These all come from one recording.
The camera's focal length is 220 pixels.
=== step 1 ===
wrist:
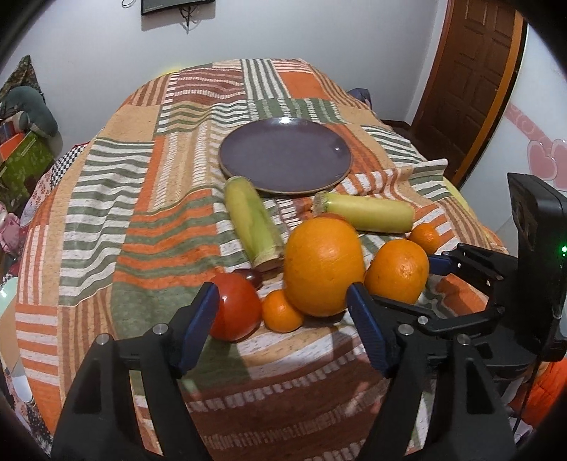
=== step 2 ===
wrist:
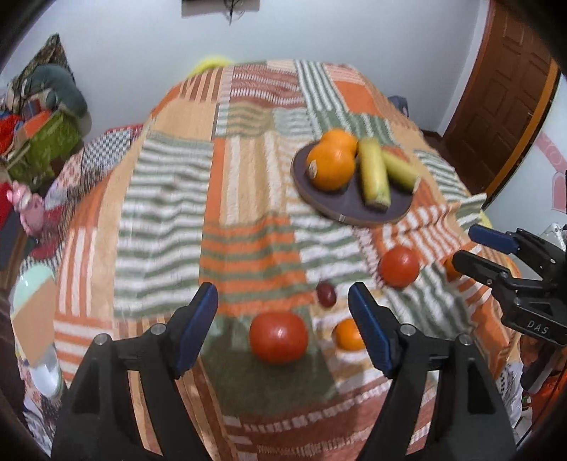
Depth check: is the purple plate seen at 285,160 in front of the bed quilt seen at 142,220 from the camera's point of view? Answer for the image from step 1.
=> No.
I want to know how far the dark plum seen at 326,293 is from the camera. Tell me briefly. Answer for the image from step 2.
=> 19.8 cm.
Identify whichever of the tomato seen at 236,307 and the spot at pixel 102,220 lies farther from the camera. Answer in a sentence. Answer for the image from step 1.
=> The spot at pixel 102,220 sits farther back.
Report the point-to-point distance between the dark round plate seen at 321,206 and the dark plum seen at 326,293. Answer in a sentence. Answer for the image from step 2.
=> It comes to 11.4 cm.
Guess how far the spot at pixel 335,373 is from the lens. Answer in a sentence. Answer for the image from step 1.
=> It's roughly 12.6 cm from the lens.
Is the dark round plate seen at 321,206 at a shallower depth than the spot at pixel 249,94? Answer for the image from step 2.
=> Yes.
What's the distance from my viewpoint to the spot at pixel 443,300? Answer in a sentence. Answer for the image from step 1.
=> It's 16.8 cm away.
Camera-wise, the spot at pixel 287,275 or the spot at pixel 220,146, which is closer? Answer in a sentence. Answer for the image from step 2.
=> The spot at pixel 287,275 is the nearer one.
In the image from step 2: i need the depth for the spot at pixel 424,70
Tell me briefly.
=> 113.1 cm or so.
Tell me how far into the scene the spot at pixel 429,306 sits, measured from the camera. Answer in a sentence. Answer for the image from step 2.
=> That's 19.9 cm.
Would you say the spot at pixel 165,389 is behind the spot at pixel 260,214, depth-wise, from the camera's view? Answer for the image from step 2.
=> No.
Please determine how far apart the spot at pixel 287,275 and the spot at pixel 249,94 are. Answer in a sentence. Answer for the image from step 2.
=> The distance is about 40.0 cm.
